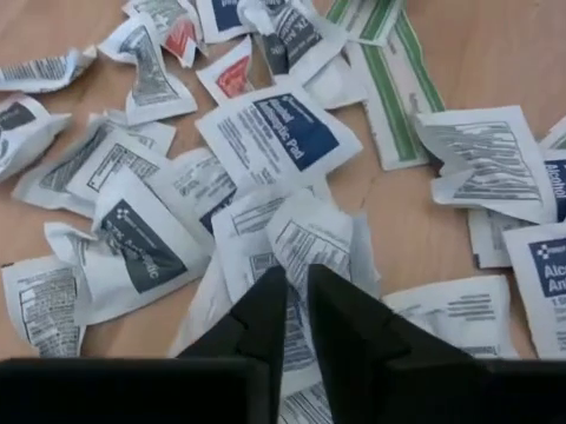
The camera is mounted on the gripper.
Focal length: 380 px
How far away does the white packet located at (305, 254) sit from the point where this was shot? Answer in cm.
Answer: 12.4 cm
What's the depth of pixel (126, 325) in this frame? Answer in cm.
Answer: 13.7 cm
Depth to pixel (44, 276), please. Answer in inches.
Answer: 5.6 in
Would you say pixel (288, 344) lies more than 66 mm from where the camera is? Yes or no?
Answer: Yes
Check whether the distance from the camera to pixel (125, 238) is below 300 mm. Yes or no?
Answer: Yes
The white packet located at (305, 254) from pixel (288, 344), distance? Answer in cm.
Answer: 3.0 cm
